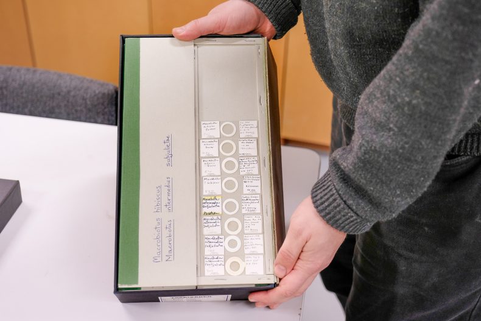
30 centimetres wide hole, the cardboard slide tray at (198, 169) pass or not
yes
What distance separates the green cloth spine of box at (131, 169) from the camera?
~96.1 centimetres
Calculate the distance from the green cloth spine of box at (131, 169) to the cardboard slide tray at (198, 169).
~8.8 centimetres
